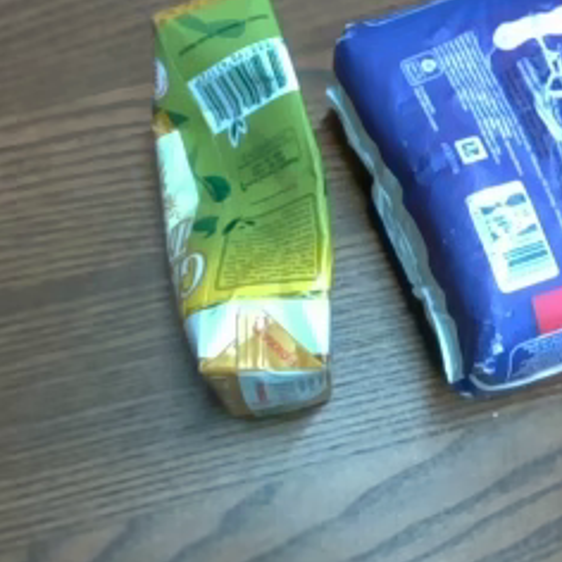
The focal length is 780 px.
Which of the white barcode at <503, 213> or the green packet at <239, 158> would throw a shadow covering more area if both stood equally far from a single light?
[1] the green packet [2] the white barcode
[1] the green packet

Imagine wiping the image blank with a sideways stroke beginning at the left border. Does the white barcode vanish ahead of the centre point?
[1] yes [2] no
[2] no

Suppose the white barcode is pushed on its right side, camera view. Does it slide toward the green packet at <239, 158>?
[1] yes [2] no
[1] yes

